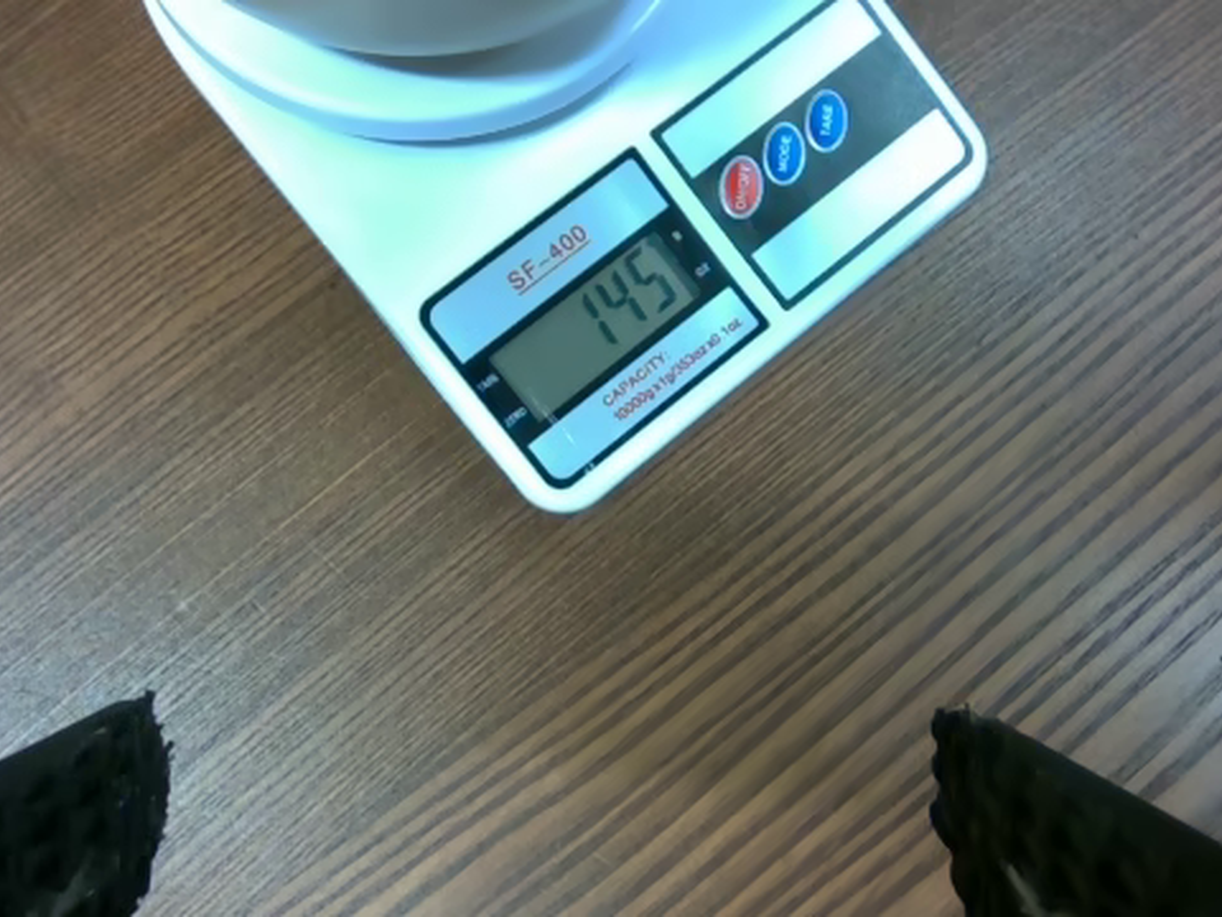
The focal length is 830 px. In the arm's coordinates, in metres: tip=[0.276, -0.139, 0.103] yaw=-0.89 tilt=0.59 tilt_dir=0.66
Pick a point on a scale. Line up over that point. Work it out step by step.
Scale: at (599, 199)
Spot straight below the gripper: (560, 653)
Error right in the image ~ 0.008 m
Error up in the image ~ 0.110 m
Image right, in the arm's axes = (cos(yaw), sin(yaw)) = (cos(-0.89), sin(-0.89)) = (0.629, -0.777)
Image up, in the arm's axes = (-sin(yaw), cos(yaw)) = (0.777, 0.629)
Move = error right * image right + error up * image up = 0.008 * (0.629, -0.777) + 0.110 * (0.777, 0.629) = (0.091, 0.063) m
New position = tip + move = (0.276, -0.139) + (0.091, 0.063) = (0.367, -0.076) m
Length of the move = sqrt(0.091**2 + 0.063**2) = 0.111 m
Already lined up (within 0.02 m)? 0.111 >= 0.02, so no
